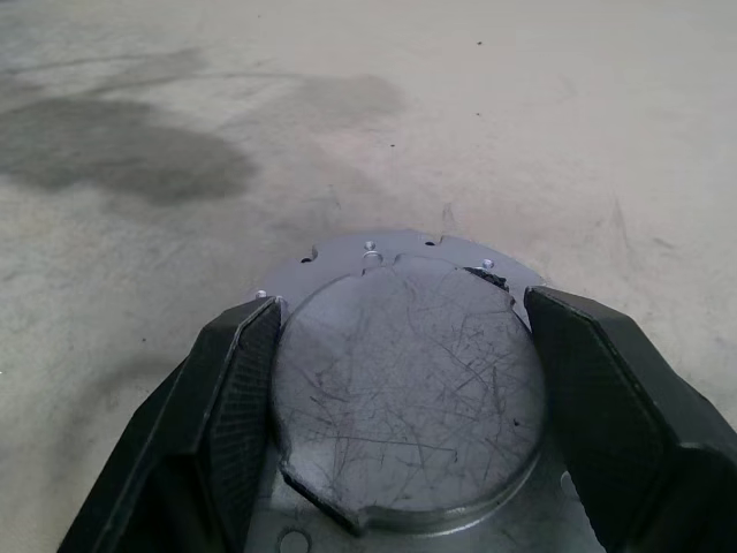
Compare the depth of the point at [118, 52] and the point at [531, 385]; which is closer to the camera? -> the point at [531, 385]
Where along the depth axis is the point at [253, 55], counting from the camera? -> roughly 22.7 cm
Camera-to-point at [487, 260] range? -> roughly 11.7 cm
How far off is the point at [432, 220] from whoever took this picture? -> roughly 14.9 cm
